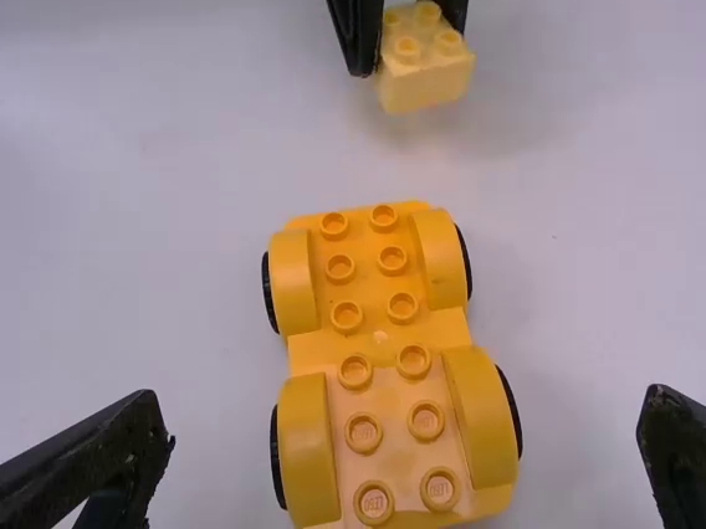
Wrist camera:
What's the depth to the square yellow plastic block at <426, 63> (centimetres)? Round it.
17cm.
Please state the horizontal and vertical adjustment that aligns the gripper's axis with the square yellow plastic block at <426, 63>. Report lengths in centimetres. Round it.
1cm to the right, 5cm up.
